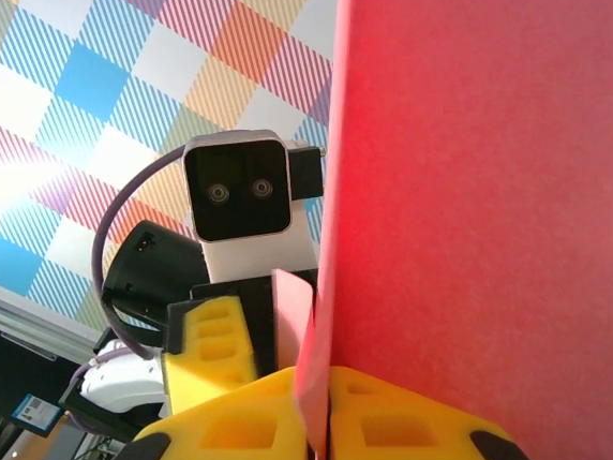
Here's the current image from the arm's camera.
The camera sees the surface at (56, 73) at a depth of 23 inches.
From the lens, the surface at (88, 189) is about 25 inches away.
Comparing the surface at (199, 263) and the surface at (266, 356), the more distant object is the surface at (199, 263).
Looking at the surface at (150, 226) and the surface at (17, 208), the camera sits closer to the surface at (150, 226).
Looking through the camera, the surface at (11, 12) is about 22 inches away.
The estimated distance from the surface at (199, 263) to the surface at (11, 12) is 22 inches.
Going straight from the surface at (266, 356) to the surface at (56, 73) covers 23 inches.
